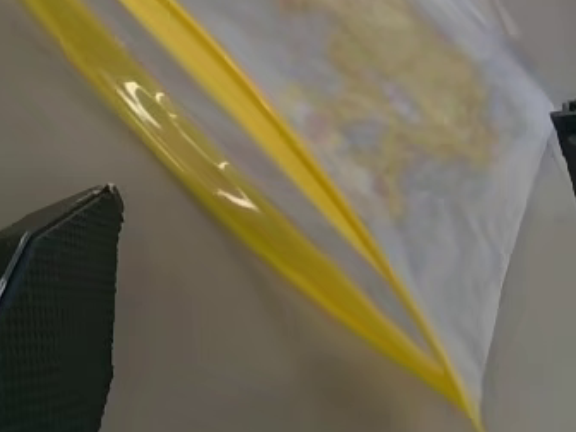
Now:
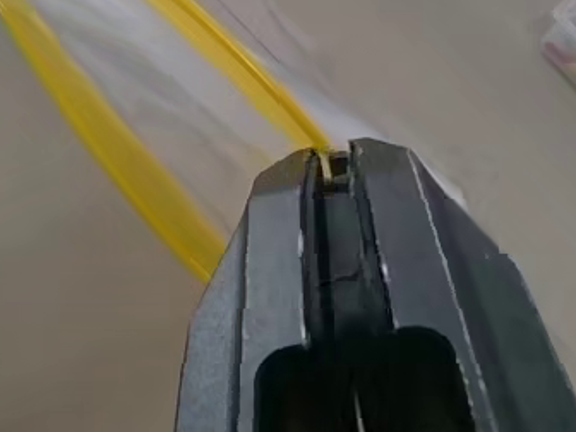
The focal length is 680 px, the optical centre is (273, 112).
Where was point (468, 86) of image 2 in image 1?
out of view
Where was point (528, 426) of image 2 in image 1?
on the gripper
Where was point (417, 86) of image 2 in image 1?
out of view
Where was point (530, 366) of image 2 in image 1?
on the gripper
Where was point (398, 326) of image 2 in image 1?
on the gripper
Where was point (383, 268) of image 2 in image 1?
on the gripper
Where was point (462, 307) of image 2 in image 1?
on the gripper
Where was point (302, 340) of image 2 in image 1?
on the gripper
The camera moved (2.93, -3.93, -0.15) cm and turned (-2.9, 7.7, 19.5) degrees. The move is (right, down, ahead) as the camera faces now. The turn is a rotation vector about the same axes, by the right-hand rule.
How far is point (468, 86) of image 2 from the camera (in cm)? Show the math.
Same point in image 1: out of view, so can't triangulate
Depth ≈ 32.4 cm
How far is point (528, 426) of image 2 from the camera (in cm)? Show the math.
Same point in image 1: it moves with the camera, so can't triangulate
Depth ≈ 5.5 cm
